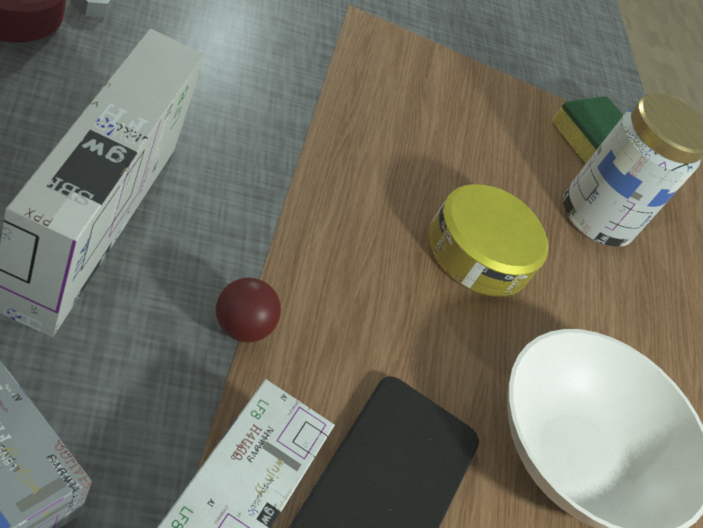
Is the jar at pixel <635, 170> less than 52 inches out from the lens?
Yes
Determine whether the box at pixel <93, 182> is positioned farther from the camera than the bowl at pixel <605, 432>.
No
Depth reading at the can at pixel <488, 240>?
Approximately 27.3 inches
Tell me: the point at <117, 228> or the point at <445, 190>, which is nearer the camera?
The point at <117, 228>
how far the box at pixel <93, 182> from the point at <445, 190>
Approximately 12.8 inches
